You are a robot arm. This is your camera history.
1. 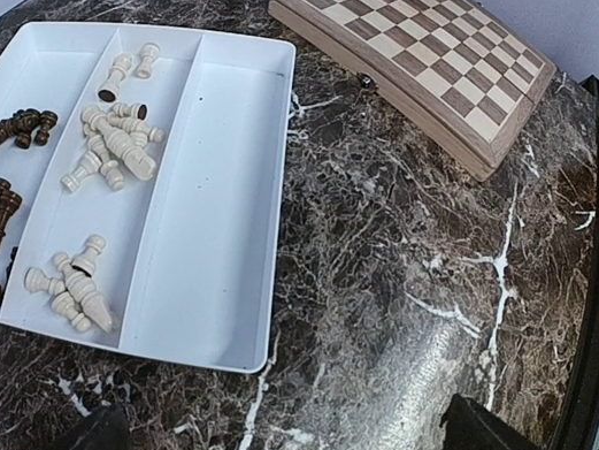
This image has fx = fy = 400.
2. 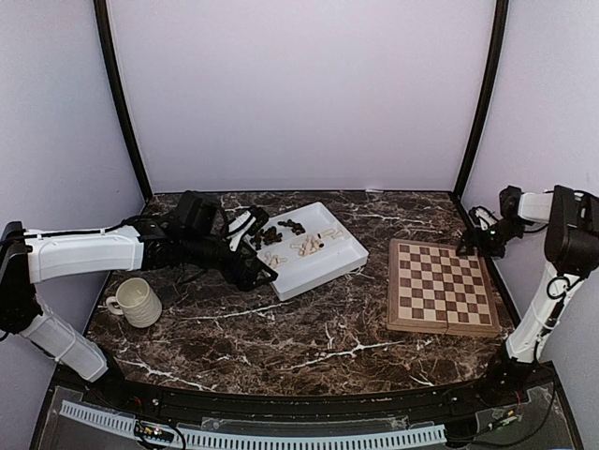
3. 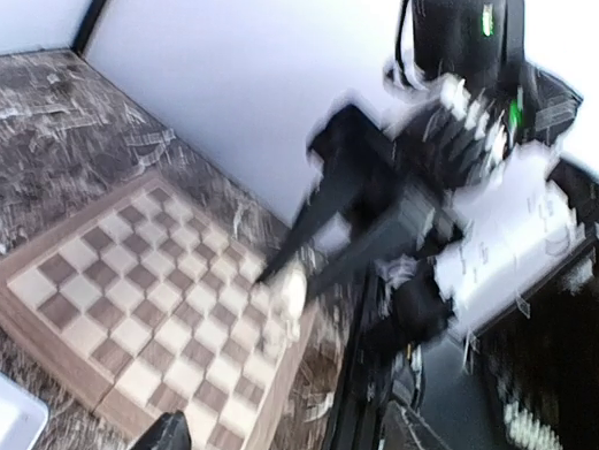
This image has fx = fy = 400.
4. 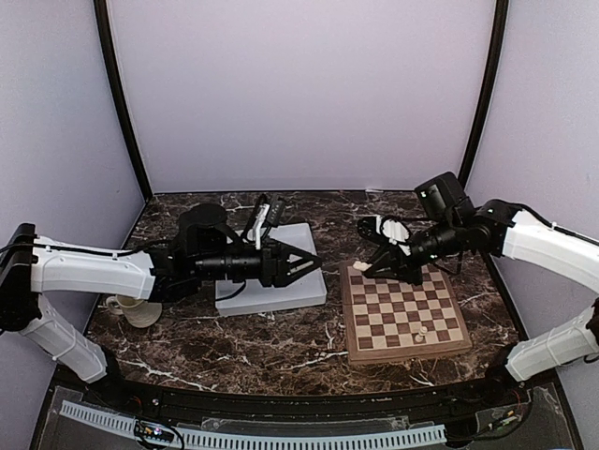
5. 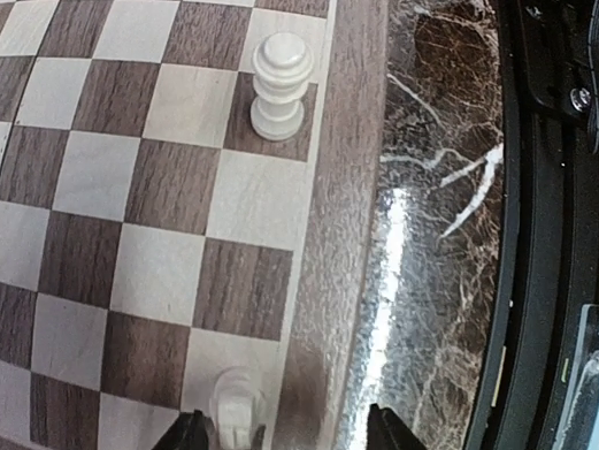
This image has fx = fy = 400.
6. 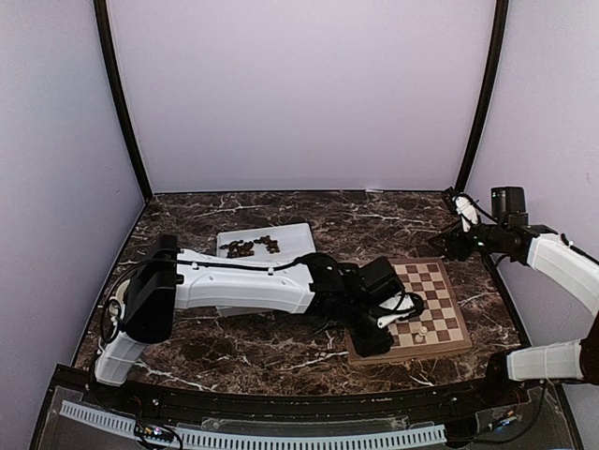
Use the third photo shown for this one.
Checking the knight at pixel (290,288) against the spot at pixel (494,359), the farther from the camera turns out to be the spot at pixel (494,359).
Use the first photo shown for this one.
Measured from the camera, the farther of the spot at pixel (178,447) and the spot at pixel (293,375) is the spot at pixel (293,375).
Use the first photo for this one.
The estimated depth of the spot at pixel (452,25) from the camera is 41.9cm.
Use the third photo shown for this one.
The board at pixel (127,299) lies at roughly 33.2cm from the camera.
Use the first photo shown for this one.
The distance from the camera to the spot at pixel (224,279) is 25.3cm.
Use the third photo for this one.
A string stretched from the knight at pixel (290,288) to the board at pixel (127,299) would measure 21.2cm.
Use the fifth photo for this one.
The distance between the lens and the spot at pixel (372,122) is 13.9cm.
